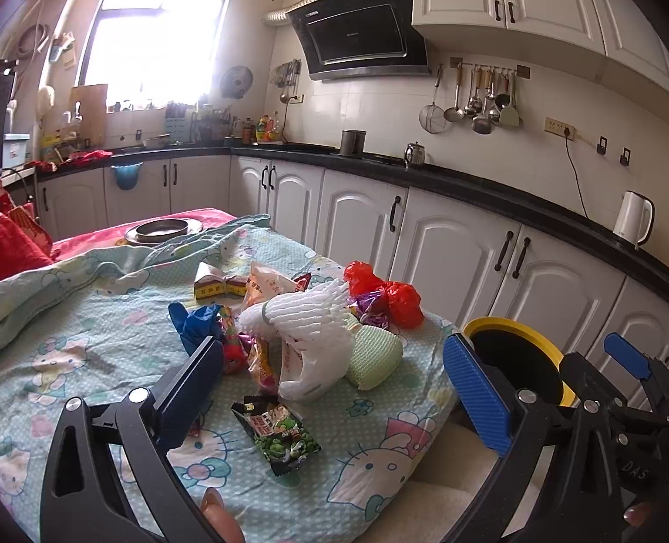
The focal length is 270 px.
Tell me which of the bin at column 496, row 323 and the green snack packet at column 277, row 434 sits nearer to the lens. the green snack packet
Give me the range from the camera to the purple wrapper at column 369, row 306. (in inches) 14.0 in
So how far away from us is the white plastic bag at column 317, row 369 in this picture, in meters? 0.202 m
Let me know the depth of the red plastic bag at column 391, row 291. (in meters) 0.366 m
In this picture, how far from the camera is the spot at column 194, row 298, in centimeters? 34.6 cm
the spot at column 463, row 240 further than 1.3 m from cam no
